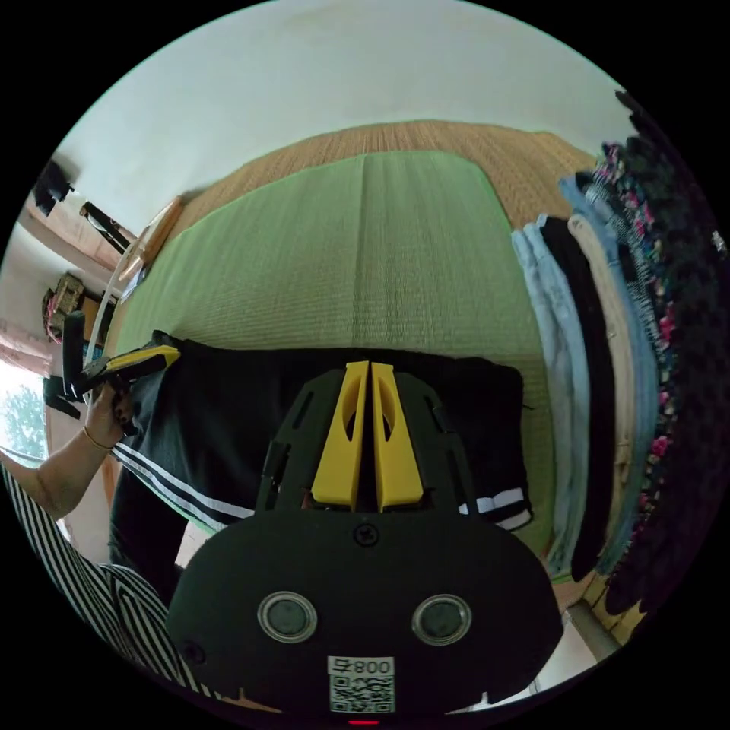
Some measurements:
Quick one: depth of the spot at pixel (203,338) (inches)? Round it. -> 11 inches
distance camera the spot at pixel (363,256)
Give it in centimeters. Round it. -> 24 centimeters
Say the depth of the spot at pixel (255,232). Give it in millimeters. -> 306 millimeters
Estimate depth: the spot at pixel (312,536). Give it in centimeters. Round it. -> 4 centimeters
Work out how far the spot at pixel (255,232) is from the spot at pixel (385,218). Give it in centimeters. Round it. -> 24 centimeters
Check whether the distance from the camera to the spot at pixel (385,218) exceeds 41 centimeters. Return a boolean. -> False
